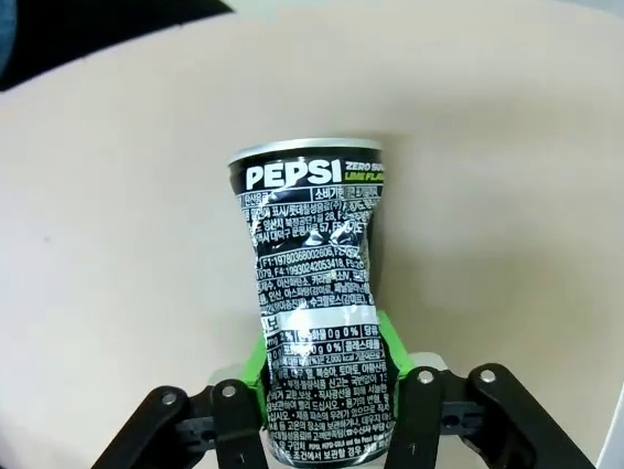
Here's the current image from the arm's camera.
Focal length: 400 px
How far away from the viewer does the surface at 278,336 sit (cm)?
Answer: 11.8cm.
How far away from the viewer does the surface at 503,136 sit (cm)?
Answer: 13.8cm.
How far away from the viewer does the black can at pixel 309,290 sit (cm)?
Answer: 11.8cm.
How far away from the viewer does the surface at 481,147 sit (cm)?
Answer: 14.1cm.
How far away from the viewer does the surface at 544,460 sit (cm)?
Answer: 6.8cm.
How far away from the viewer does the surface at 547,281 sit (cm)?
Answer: 13.9cm.
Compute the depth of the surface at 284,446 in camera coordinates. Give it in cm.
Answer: 11.1cm.
